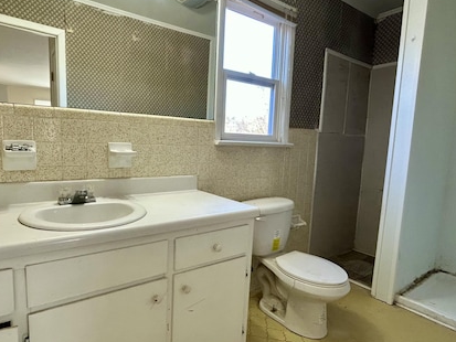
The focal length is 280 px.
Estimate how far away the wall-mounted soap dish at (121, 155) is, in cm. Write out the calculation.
Endpoints: (107, 153), (136, 153)
Actual span: about 13.7 cm
Apparent span = 136 - 107 = 29 px
Distance from the camera = focal length * actual span / apparent span = 280 * 13.7 / 29 = 132.3 cm
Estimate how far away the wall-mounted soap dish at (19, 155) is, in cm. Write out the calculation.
Endpoints: (1, 155), (36, 155)
Actual span: about 14.0 cm
Apparent span = 36 - 1 = 35 px
Distance from the camera = focal length * actual span / apparent span = 280 * 14.0 / 35 = 112.0 cm
